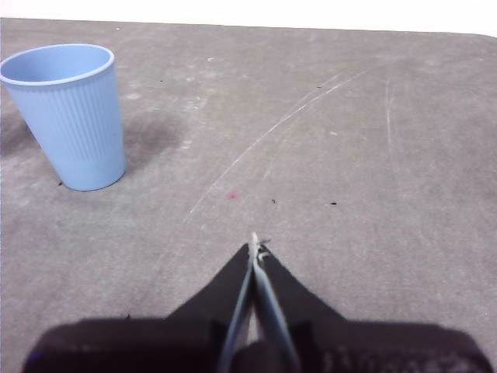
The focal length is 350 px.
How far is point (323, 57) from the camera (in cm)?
57.1
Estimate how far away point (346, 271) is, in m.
0.250
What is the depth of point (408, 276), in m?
0.248
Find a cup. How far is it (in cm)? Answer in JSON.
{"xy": [60, 85], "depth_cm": 23.5}
